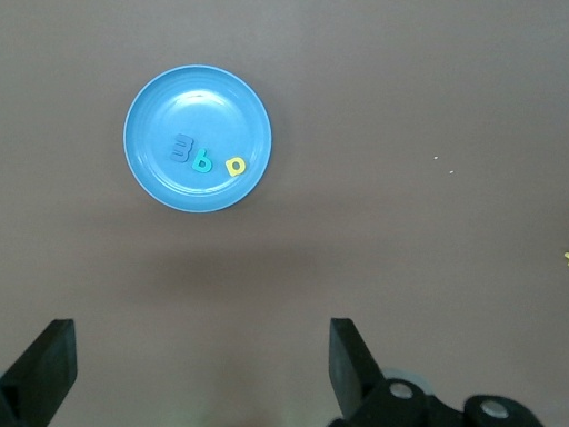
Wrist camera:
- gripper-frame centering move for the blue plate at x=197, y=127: Left by 3.7 cm and up by 7.6 cm.
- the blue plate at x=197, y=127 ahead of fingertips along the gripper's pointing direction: 43.8 cm.
